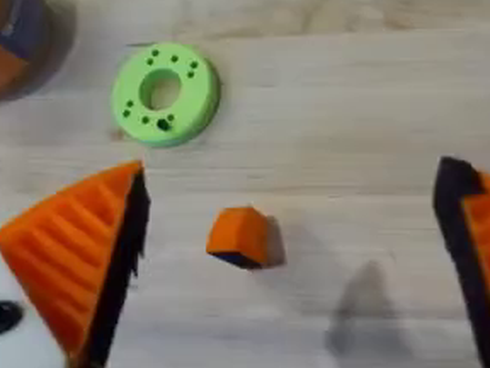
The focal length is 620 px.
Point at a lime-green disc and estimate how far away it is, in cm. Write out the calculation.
Position in the image: (162, 126)
Opposite edges: (113, 94), (218, 94)
Span in the image = 218 − 113 = 105 px
True span ≈ 9.1 cm
Distance = focal length × true span / span in the image = 620 × 9.1 / 105 = 53.7 cm
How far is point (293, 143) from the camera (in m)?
0.494
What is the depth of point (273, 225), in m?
0.478
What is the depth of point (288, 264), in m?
0.467
